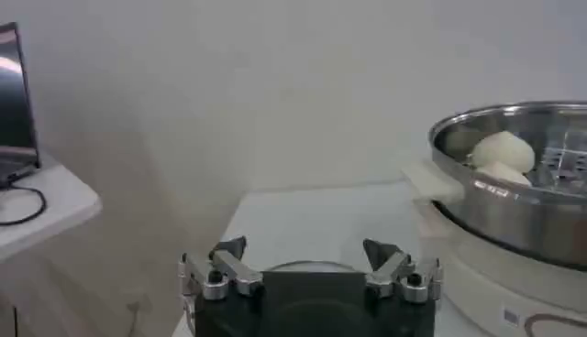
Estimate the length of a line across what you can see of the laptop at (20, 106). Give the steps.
Physical span ≈ 23.8 cm
Edge pixels: (20, 45), (20, 178)
Span in the image = 178 − 45 = 133 px
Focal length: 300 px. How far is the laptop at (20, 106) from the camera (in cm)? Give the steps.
Depth = focal length × physical span / span in the image = 300 × 23.8 / 133 = 53.7 cm
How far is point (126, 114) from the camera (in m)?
0.770
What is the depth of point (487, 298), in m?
0.346
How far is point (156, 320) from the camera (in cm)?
112.5
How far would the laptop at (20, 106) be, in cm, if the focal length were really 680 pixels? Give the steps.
Depth = focal length × physical span / span in the image = 680 × 23.8 / 133 = 121.7 cm
